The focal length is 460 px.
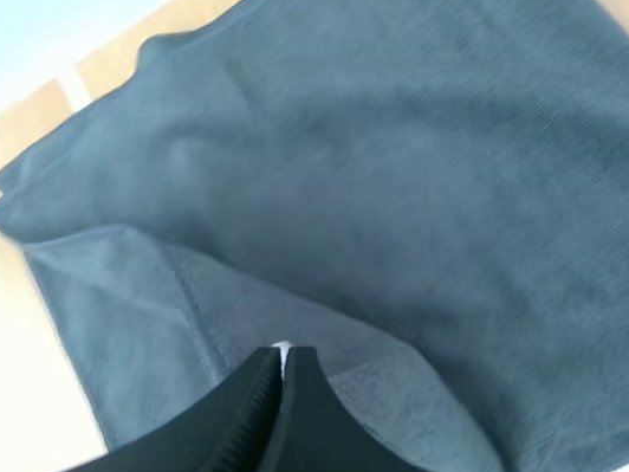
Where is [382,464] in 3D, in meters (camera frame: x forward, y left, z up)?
(0.061, -0.009, -0.031)

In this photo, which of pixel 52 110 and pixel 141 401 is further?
pixel 52 110

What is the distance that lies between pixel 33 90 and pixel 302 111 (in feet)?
0.592

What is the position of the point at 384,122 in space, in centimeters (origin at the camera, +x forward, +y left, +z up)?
(26.0, -4.0, 6.4)

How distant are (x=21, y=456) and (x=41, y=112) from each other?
0.219m

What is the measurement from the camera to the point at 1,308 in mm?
301

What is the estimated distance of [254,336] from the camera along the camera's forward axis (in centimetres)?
26.0

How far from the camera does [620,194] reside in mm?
229

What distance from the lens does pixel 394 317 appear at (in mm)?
246

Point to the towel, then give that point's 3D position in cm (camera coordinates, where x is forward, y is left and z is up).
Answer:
(421, 181), at (25.2, -5.9, 3.0)

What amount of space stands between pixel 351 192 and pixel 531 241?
99 millimetres

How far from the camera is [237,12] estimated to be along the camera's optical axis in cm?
28.9

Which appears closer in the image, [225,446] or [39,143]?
[225,446]

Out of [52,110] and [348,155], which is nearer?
[348,155]

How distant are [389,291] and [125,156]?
0.596 ft

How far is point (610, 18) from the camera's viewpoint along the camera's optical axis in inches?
9.54

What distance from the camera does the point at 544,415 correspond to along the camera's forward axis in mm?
224

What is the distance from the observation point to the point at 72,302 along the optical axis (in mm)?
287
